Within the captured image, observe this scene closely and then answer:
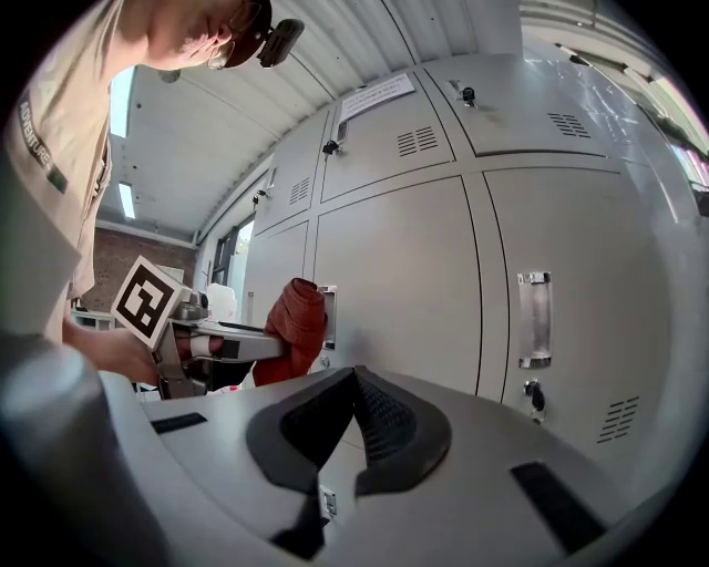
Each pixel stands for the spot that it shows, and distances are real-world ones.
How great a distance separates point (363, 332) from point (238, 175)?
8.796ft

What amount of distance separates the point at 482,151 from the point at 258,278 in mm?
536

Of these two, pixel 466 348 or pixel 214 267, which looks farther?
pixel 214 267

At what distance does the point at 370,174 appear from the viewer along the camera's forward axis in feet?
0.882

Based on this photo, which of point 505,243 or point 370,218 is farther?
point 370,218

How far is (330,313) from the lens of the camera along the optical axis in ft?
0.887

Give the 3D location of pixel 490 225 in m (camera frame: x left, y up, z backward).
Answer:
(-0.162, 0.070, -0.164)

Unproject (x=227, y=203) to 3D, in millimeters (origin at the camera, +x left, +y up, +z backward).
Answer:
(1885, 1188, -1981)

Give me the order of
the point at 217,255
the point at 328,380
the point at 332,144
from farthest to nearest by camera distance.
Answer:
the point at 217,255 → the point at 332,144 → the point at 328,380

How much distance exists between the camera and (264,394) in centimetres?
6.6

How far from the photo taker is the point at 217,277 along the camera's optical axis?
2689 millimetres

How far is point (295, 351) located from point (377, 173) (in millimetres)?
301

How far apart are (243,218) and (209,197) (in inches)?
28.96

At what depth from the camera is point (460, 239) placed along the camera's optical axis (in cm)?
18.3

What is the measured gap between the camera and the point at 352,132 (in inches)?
12.44

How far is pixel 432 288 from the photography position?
0.194m

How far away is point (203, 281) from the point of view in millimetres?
2666
